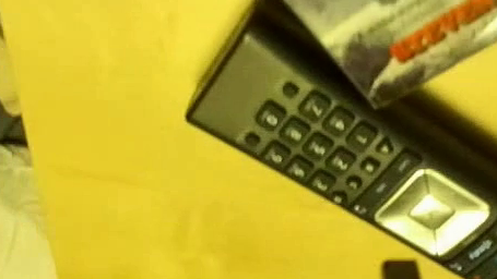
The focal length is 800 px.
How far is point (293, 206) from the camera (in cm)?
34.0
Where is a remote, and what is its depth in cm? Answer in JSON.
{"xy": [374, 158], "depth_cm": 28.8}
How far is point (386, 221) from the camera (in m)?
0.31
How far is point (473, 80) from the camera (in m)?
0.29
